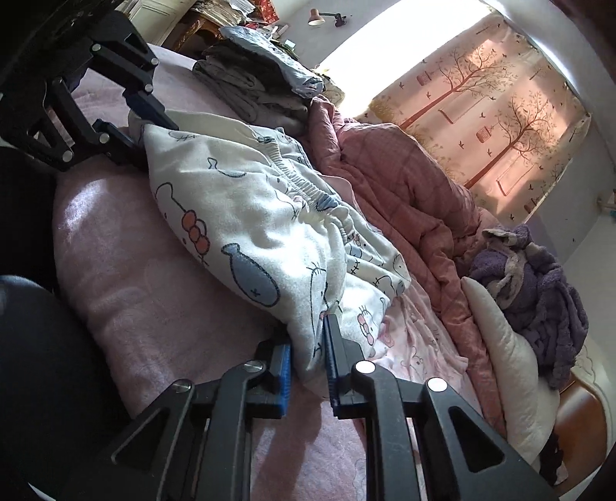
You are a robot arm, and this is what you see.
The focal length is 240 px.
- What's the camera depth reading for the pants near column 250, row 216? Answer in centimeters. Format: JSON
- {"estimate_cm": 11.3}
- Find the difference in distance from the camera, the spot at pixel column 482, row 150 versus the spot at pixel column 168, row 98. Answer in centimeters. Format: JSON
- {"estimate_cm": 80.5}
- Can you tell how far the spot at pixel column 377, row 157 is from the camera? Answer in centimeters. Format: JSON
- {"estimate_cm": 49.5}
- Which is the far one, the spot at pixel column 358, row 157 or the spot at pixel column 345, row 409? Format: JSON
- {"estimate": "spot at pixel column 358, row 157"}
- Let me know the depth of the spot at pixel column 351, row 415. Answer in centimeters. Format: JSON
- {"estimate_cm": 6.5}
